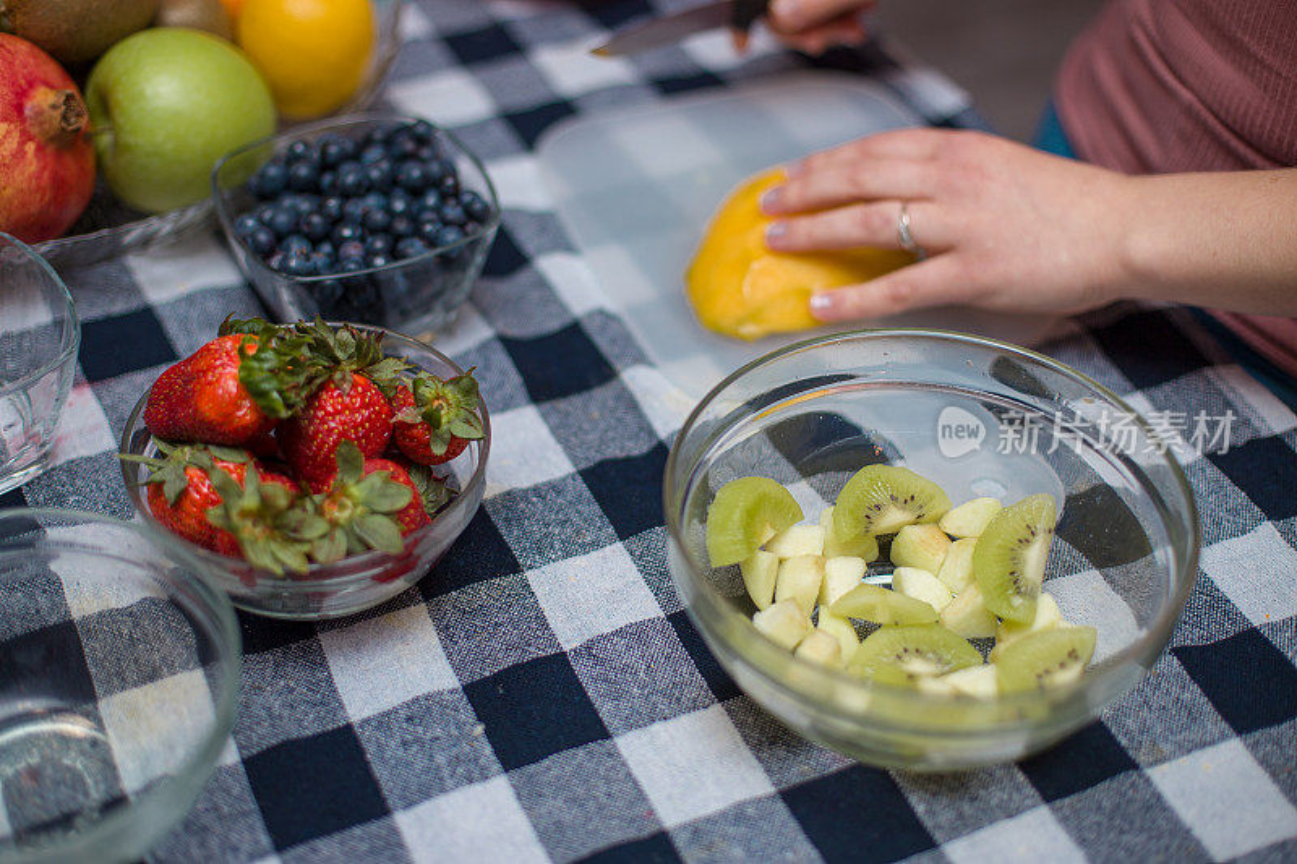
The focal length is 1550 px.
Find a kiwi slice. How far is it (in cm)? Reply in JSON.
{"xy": [913, 654], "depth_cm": 53.7}
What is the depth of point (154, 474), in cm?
53.5
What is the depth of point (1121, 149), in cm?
78.8
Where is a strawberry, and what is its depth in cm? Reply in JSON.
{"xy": [234, 386], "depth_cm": 53.9}
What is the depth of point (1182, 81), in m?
0.736
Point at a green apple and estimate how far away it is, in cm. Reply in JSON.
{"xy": [172, 114], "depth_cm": 68.8}
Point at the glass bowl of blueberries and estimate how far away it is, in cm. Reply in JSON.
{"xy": [359, 222], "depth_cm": 67.2}
